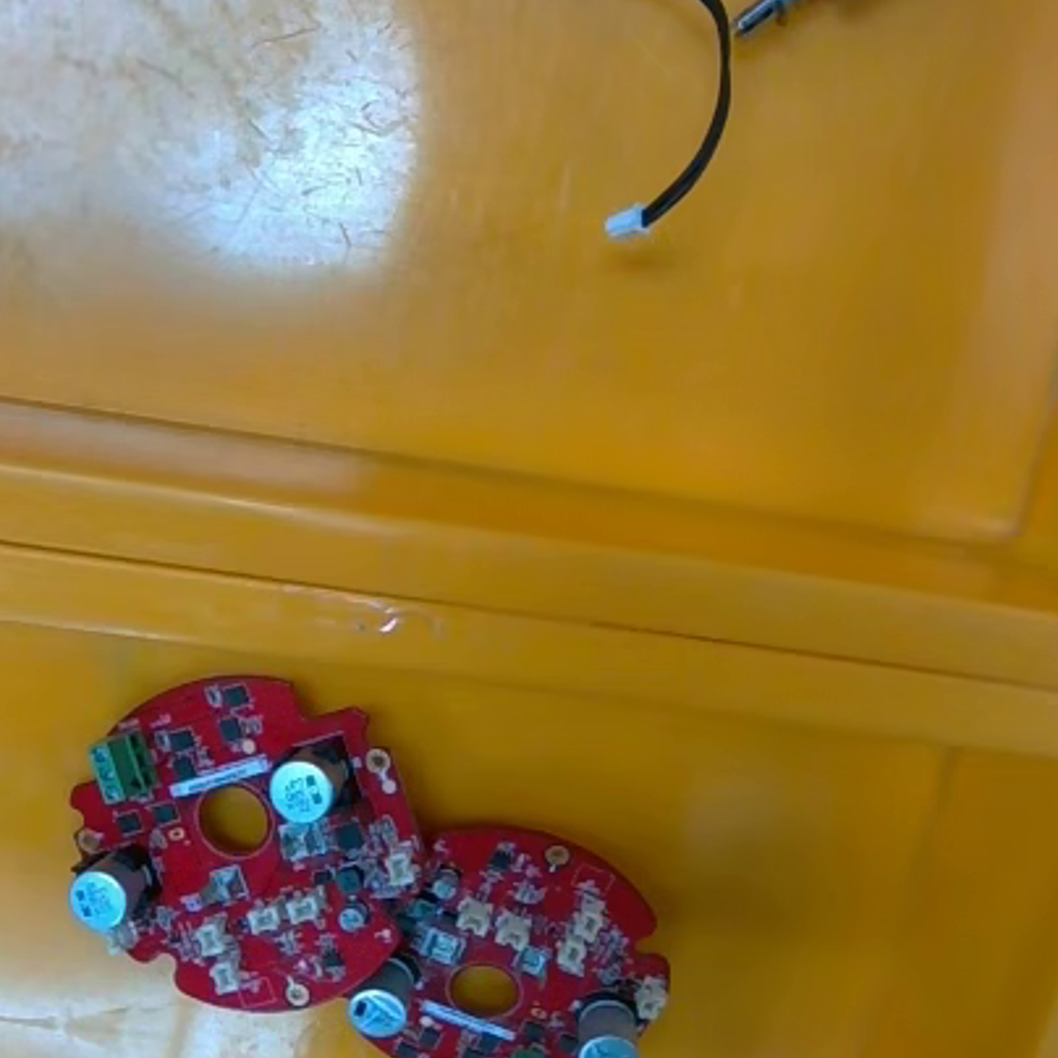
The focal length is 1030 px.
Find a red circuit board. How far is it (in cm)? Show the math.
Location: (278, 923)
Opposite edges: (193, 684), (308, 1004)
Size in the image = sqrt((308 - 193)^2 + (1004 - 684)^2) = 340 px
Physical size: about 9.1 cm
Distance from the camera = focal length * physical size / size in the image = 1030 * 9.1 / 340 = 27.6 cm
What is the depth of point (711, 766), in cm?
27.6
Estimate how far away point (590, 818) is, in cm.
27.9
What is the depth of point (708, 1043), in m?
0.304
